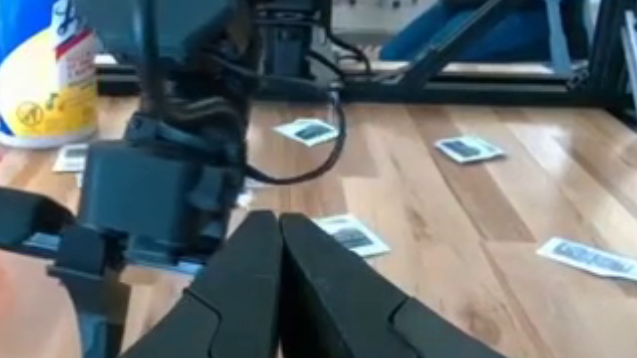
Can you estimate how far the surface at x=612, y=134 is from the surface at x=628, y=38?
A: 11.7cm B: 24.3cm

A

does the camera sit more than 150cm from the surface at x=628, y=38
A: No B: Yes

A

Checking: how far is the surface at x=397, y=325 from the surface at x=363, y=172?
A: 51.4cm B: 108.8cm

A

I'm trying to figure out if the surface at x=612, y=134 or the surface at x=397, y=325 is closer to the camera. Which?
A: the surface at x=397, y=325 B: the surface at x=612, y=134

A

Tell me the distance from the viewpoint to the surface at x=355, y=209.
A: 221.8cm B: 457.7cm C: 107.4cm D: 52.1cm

D

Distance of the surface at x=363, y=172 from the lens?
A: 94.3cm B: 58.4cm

B

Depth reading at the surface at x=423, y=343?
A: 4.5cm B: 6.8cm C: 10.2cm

B

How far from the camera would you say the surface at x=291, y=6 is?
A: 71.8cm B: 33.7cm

A

